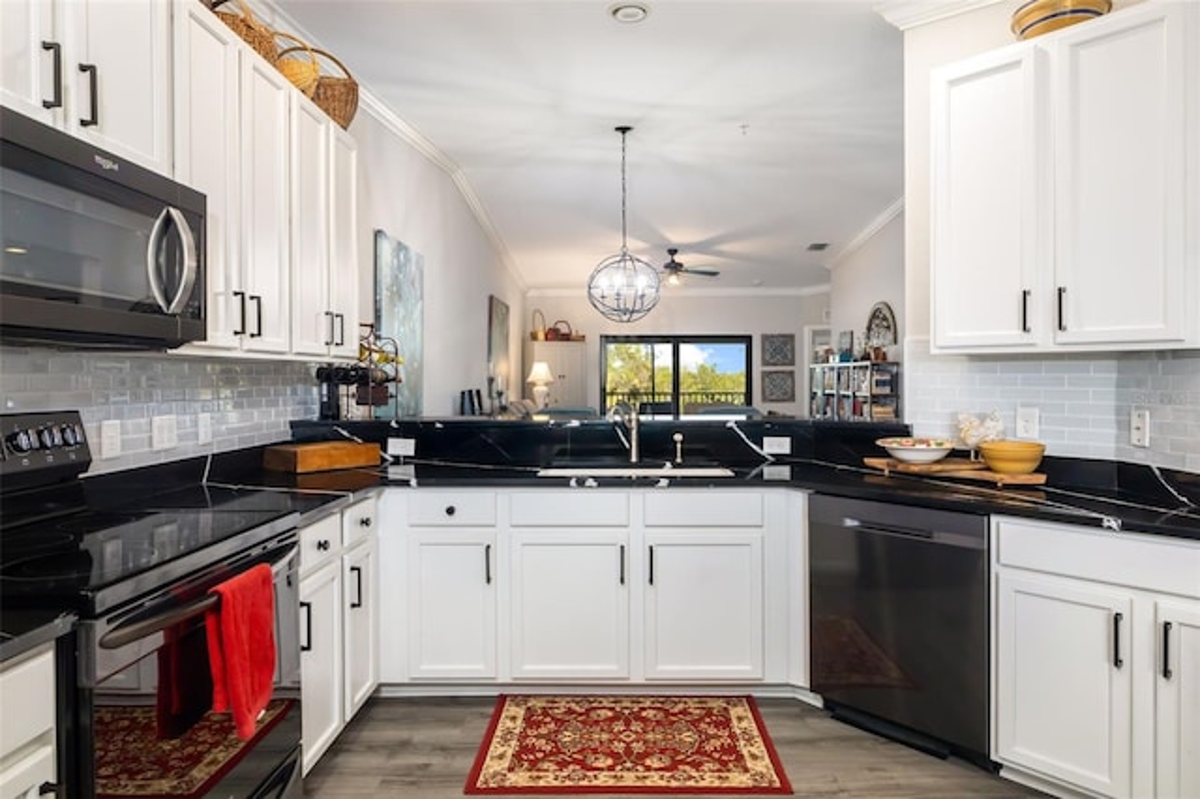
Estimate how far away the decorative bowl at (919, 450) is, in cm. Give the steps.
Opposite edges: (877, 446), (953, 446)
Physical span: about 27.7 cm
Span in the image = 953 - 877 = 76 px
Focal length: about 750 px
Depth = focal length * physical span / span in the image = 750 * 27.7 / 76 = 273.4 cm
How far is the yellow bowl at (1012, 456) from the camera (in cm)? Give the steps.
Opposite edges: (979, 453), (1044, 453)
Physical span: about 22.0 cm
Span in the image = 1044 - 979 = 65 px
Depth = focal length * physical span / span in the image = 750 * 22.0 / 65 = 253.8 cm
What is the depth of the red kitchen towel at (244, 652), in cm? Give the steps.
Opposite edges: (242, 572), (246, 740)
Physical span: about 35.7 cm
Span in the image = sqrt((246 - 242)^2 + (740 - 572)^2) = 168 px
Depth = focal length * physical span / span in the image = 750 * 35.7 / 168 = 159.4 cm
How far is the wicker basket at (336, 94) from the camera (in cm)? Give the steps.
Opposite edges: (316, 49), (347, 129)
Physical span: about 32.6 cm
Span in the image = sqrt((347 - 316)^2 + (129 - 49)^2) = 86 px
Depth = focal length * physical span / span in the image = 750 * 32.6 / 86 = 284.3 cm
